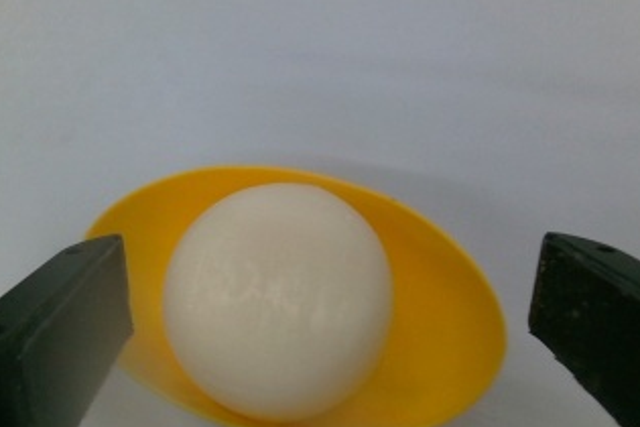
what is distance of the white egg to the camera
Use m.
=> 0.113 m
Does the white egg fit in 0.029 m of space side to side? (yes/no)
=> no
